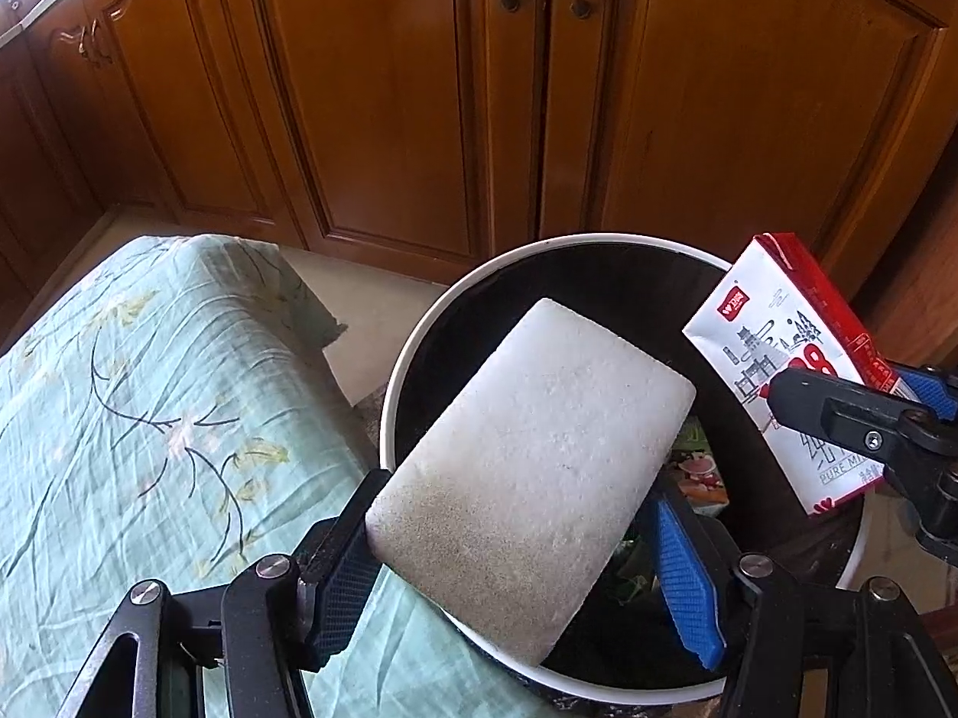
From the round bin at [635, 285], is the white foam block at [508, 509] down or up in the frame?
=> down
Compared with the white foam block at [508, 509], is the round bin at [635, 285] closer to the camera or farther from it?
=> farther
Is the gripper opening of 9 cm wide enough to fit around the white foam block at [508, 509]? Write 1 for yes and 0 for no.
=> 1
